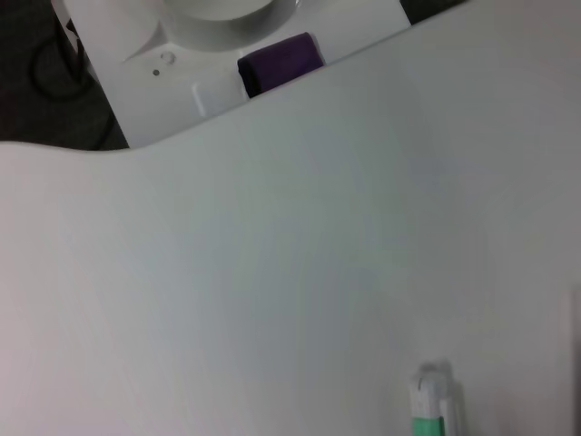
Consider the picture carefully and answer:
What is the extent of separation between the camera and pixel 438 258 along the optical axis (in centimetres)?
19.2

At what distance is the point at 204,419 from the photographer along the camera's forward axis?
0.604 ft

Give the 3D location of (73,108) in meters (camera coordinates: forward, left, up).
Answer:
(1.074, 0.433, 0.215)

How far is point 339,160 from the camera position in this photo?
0.194 meters

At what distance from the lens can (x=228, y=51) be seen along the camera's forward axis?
2.377 feet

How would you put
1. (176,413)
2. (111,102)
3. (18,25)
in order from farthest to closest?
(18,25)
(111,102)
(176,413)

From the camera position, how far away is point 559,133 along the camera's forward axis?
19.8 centimetres

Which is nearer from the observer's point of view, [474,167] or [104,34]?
[474,167]

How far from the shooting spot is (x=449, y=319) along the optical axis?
19.1cm

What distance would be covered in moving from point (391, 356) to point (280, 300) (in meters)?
0.043

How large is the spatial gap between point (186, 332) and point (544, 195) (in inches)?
5.25

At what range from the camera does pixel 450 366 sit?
189 millimetres

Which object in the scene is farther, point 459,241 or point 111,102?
point 111,102

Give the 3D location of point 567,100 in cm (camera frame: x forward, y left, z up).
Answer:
(19.9, -9.7, 4.3)

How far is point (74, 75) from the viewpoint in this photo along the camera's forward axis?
1085 mm

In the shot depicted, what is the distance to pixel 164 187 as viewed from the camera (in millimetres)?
190

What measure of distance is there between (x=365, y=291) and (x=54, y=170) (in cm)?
11.4

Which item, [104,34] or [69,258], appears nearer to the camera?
[69,258]

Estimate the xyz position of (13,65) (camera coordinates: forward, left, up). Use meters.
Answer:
(1.089, 0.556, 0.301)

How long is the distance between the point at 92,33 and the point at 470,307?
67.7 cm

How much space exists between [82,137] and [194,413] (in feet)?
3.249

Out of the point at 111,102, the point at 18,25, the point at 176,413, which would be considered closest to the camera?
the point at 176,413

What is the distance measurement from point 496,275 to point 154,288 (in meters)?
0.118
